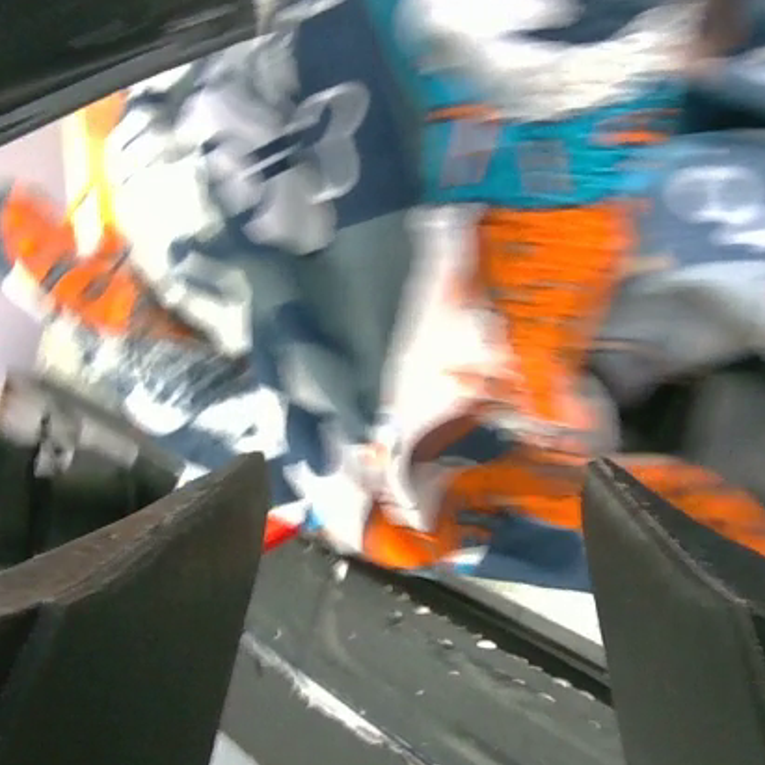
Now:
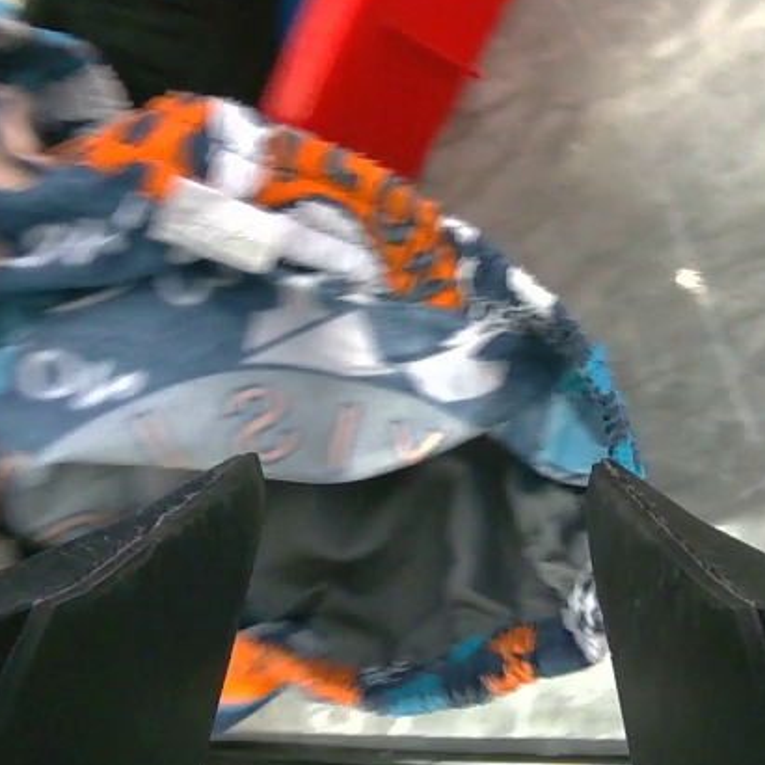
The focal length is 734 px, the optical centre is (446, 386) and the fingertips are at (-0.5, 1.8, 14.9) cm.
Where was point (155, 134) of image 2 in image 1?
out of view
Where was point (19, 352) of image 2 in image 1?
[689, 159]
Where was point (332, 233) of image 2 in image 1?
out of view
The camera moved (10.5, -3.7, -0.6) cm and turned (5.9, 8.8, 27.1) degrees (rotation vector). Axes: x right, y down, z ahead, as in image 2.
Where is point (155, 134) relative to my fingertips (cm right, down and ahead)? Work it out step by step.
Same point in image 1: out of view, so can't triangulate
Estimated depth ≈ 16.0 cm
Right of the camera = (x − centre x) × depth / focal length = (155 − 446) × 16.0 / 734 = -6.3 cm
Down from the camera = (y − centre y) × depth / focal length = (134 − 386) × 16.0 / 734 = -5.5 cm
Offset = (right, down, depth) − fingertips = (-6.3, -5.5, 16.0) − (-0.5, 1.8, 14.9) = (-5.8, -7.3, 1.1) cm
Between the fingers? no
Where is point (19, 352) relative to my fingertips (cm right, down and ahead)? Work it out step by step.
Same point in image 1: (689, 159)
Lens distortion: small
With the camera's turn undone = (689, 159) rotated by (-5.9, -8.8, -27.1) degrees = (464, 187)
Parallax in x = 464 − 19 = 445 px
Pixels from centre = 464 − 446 = 18 px
Depth = (focal length × move right − pixels from centre × move ahead) / parallax = (734 × 10.5 − 18 × (-0.6)) / 445 = (7707 − (-10.8)) / 445 = 7717.8 / 445 = 17.3 cm
Right of the camera = (x − centre x) × depth / focal length = (19 − 446) × 17.3 / 734 = -10.1 cm
Down from the camera = (y − centre y) × depth / focal length = (352 − 386) × 17.3 / 734 = -0.8 cm
Offset = (right, down, depth) − fingertips = (-10.1, -0.8, 17.3) − (-0.5, 1.8, 14.9) = (-9.6, -2.6, 2.4) cm
Between the fingers? no
